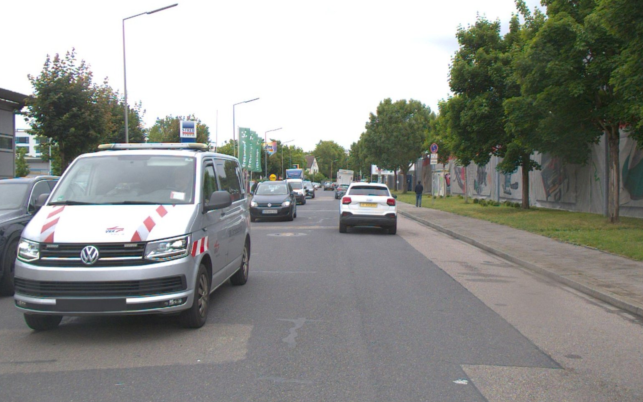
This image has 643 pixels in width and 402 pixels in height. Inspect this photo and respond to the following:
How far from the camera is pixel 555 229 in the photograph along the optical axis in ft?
66.4

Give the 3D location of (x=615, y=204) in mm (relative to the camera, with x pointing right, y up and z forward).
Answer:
(9677, -128, 21806)

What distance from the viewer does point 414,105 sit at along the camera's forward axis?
75271mm

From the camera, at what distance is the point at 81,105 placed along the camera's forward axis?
89.4 feet

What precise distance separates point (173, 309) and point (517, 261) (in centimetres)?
927

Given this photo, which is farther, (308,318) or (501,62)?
(501,62)

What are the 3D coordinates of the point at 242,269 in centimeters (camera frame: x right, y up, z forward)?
(-118, -98, 1016)

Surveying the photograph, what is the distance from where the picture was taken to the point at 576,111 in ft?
73.0

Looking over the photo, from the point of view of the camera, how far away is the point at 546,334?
282 inches

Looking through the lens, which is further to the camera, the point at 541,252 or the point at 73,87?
the point at 73,87

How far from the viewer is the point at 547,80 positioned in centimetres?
2301

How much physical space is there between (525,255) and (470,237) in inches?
180

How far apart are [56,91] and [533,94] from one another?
18.1 m

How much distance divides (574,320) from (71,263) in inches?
226

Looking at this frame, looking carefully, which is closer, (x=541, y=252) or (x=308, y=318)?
(x=308, y=318)

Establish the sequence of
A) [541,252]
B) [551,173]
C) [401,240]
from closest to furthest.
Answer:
[541,252]
[401,240]
[551,173]

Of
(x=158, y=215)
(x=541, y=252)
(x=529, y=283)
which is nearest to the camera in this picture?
(x=158, y=215)

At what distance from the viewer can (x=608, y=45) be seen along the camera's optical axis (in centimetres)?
1996

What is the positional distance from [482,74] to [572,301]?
21.8m

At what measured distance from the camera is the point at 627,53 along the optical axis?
14435mm

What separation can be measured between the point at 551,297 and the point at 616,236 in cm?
790

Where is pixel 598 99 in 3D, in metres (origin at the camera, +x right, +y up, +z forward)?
(9.45, 3.32, 22.55)

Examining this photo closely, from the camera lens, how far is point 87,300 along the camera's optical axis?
6829 mm
